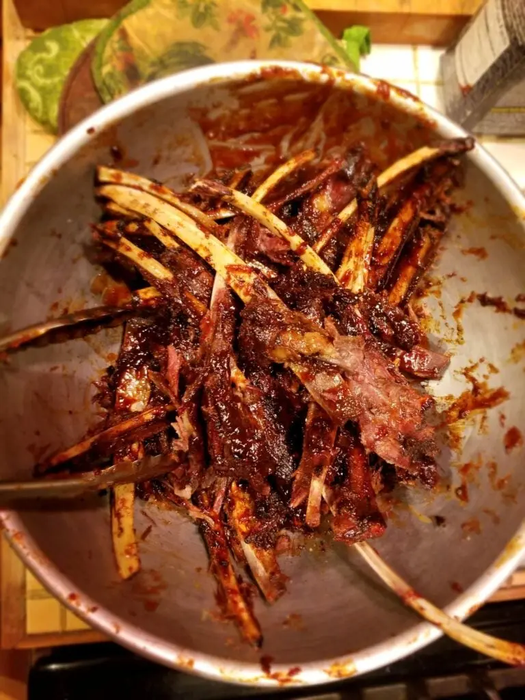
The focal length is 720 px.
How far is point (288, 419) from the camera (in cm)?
65.3
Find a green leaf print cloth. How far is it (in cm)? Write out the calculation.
Pixel: (51, 67)
Edges: (27, 111), (82, 20)
Size in the image = √((82 − 27)² + (111 − 20)²) = 106 px
Physical size ≈ 11.5 cm
Depth = focal length × physical size ÷ size in the image = 720 × 11.5 ÷ 106 = 78.1 cm
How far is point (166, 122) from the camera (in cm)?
66.0
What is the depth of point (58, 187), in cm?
63.0
